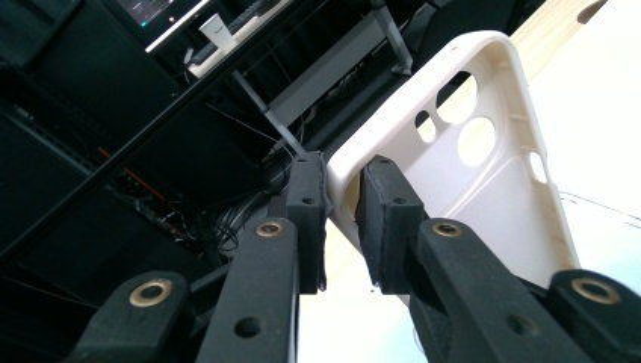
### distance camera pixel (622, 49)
Around 0.281 metres

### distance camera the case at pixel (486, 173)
Around 0.130 metres

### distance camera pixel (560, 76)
Around 0.300 metres

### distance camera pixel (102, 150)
Around 1.480 metres

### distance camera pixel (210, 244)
Around 1.562 metres

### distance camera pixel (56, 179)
Around 1.146 metres

